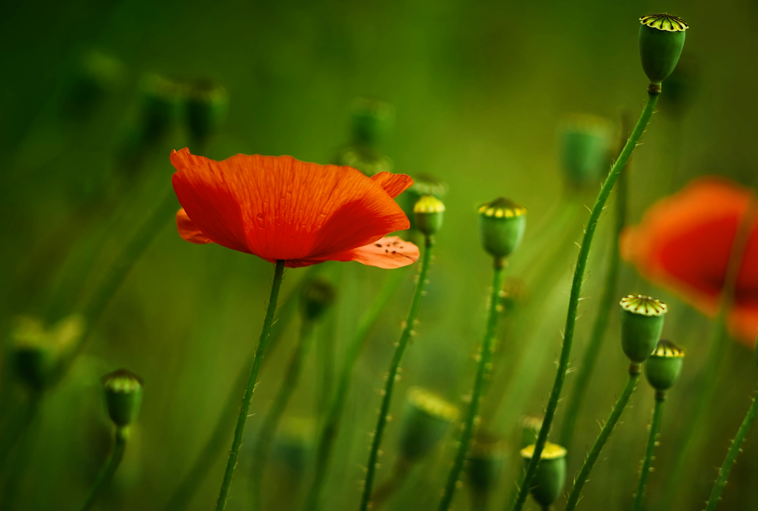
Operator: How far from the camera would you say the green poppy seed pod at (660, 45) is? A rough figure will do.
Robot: 19 centimetres.
